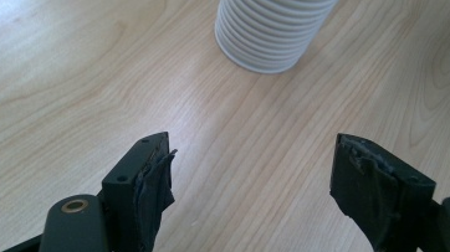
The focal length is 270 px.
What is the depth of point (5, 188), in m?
0.14
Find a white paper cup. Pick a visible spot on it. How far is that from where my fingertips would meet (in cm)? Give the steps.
Where the fingertips would meet: pixel (248, 152), depth: about 11.2 cm
White paper cup: pixel (266, 29), depth: about 16.6 cm
Ahead = object depth - fingertip depth = 16.6 - 11.2 = 5.4 cm
Right of the fingertips: about 1.6 cm
Down from the fingertips: about -7.5 cm
Distance = sqrt(ahead^2 + right^2 + down^2) = sqrt(5.4^2 + 1.6^2 + (-7.5)^2) = 9.4 cm
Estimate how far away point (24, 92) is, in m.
0.16
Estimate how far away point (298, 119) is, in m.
0.19
